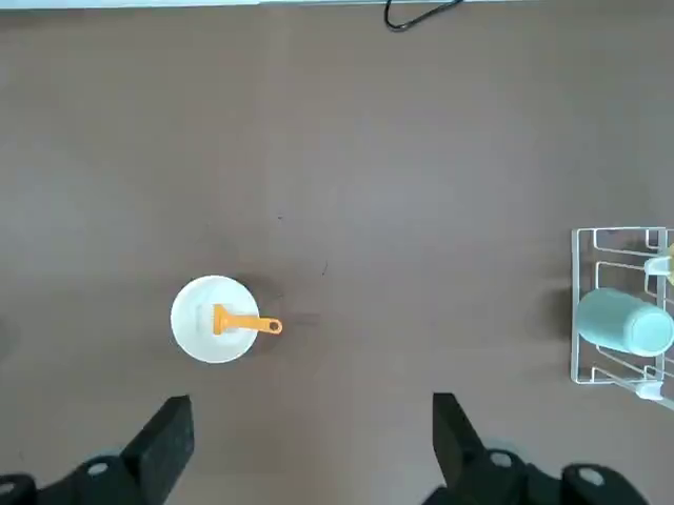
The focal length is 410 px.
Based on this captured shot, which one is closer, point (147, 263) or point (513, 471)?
point (513, 471)

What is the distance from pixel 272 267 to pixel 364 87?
0.29m

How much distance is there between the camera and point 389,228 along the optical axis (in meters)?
0.59

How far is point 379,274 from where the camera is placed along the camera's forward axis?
59.3 cm

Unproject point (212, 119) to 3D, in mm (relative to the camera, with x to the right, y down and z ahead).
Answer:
(-179, -191, 576)

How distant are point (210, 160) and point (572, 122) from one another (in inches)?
20.68

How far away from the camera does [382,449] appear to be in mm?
608

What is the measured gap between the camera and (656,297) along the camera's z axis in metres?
0.60

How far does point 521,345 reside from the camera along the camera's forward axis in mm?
604

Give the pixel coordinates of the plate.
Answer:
[195,317]

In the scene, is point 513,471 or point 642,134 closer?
point 513,471

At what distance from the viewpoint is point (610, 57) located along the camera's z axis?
58.3cm

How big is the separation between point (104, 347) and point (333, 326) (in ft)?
1.10

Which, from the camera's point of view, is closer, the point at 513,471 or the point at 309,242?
the point at 513,471

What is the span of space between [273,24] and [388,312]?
443 millimetres

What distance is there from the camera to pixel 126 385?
0.59 m

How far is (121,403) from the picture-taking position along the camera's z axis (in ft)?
1.95

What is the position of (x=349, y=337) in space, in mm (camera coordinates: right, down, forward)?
(16, 122, 597)
